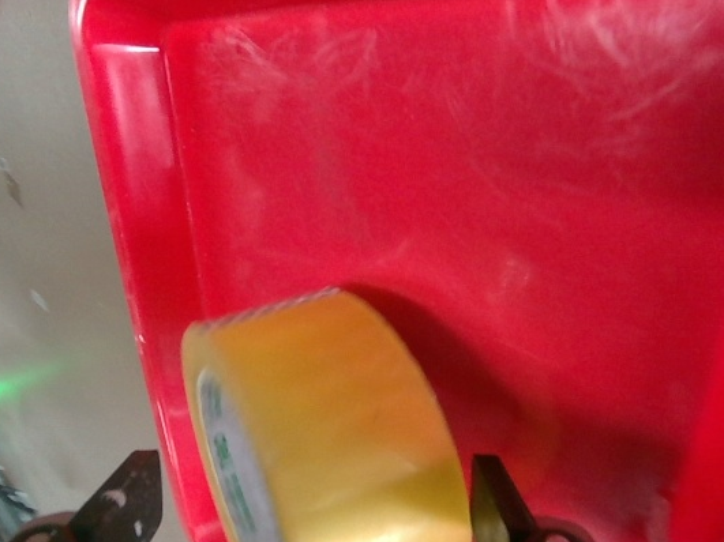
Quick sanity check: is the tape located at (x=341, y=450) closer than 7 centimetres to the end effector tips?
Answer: Yes.
